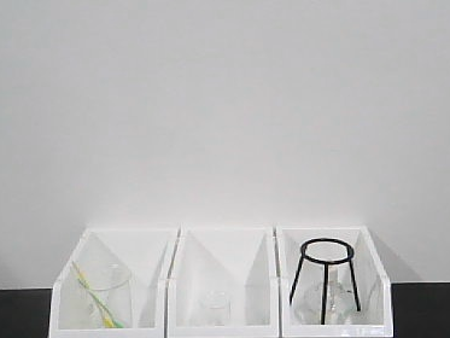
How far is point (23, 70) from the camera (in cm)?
89.4
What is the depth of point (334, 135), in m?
0.94
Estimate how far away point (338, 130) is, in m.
0.94
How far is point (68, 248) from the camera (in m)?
1.01
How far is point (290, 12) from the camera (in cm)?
86.0
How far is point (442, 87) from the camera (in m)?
0.92
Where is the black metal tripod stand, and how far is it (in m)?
(348, 258), 0.996 m
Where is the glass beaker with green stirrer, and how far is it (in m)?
(110, 290), 1.003 m
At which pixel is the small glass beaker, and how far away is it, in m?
(214, 306), 0.966 m
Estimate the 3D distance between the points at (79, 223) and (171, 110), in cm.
24.9
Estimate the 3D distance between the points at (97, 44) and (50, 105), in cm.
12.3
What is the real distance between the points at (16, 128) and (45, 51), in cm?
13.0
